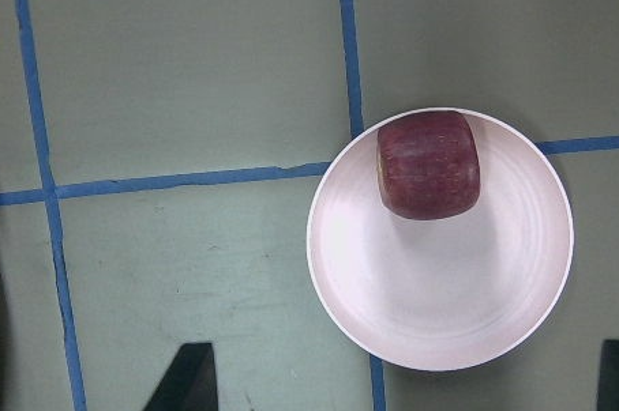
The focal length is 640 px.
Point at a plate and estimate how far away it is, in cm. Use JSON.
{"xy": [441, 294], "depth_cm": 50.1}
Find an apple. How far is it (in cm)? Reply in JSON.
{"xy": [426, 150], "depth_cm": 41.1}
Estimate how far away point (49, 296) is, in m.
0.501
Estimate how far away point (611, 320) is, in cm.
50.9
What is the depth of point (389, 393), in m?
0.514
